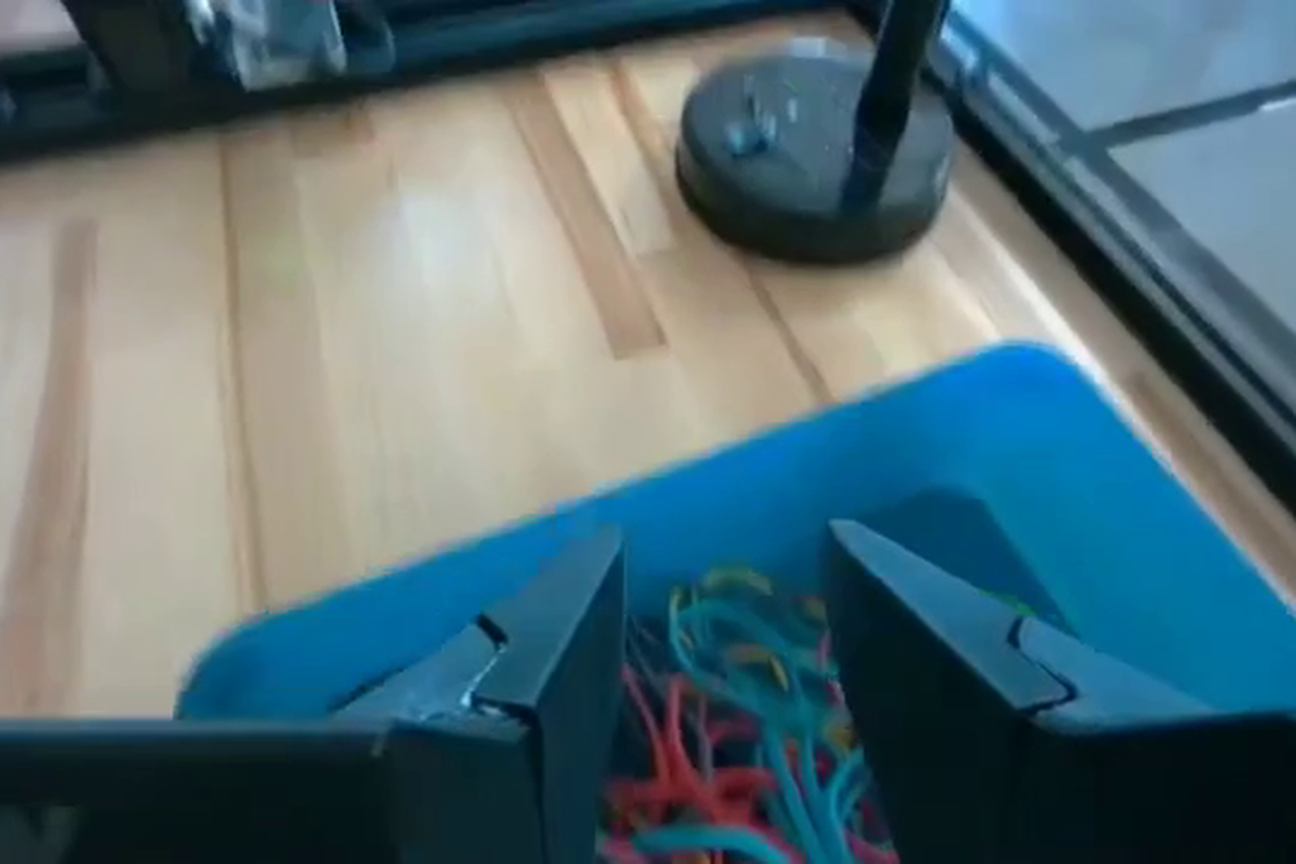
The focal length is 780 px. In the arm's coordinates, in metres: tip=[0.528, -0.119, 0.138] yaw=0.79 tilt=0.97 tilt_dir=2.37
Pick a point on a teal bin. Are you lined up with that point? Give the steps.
Teal bin: pixel (985, 459)
Going straight down, the gripper lands at: (717, 747)
Gap right in the picture ≈ 0.098 m
Gap up in the picture ≈ 0.100 m
Picture right, in the arm's axes = (cos(yaw), sin(yaw)) = (cos(0.79), sin(0.79)) = (0.704, 0.710)
Picture up, in the arm's axes = (-sin(yaw), cos(yaw)) = (-0.710, 0.704)
Move = gap right · picture right + gap up · picture up = 0.098 · (0.704, 0.710) + 0.100 · (-0.710, 0.704) = (-0.002, 0.140) m
New position = tip + move = (0.528, -0.119) + (-0.002, 0.140) = (0.526, 0.021) m
Length of the move = √((-0.002)² + 0.140²) = 0.140 m
Lined up (within 0.02 m)? 0.140 ≥ 0.02, so no
